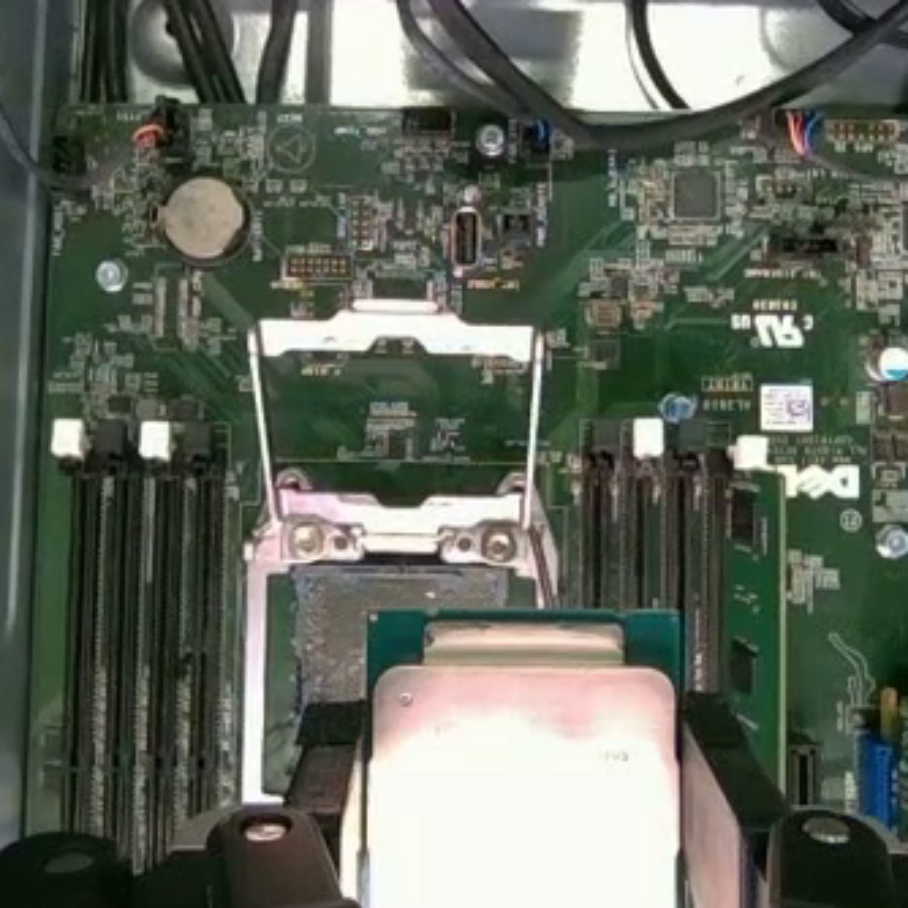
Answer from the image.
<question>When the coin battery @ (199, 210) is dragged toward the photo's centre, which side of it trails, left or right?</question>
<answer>left</answer>
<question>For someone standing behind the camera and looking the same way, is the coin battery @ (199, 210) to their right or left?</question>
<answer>left</answer>
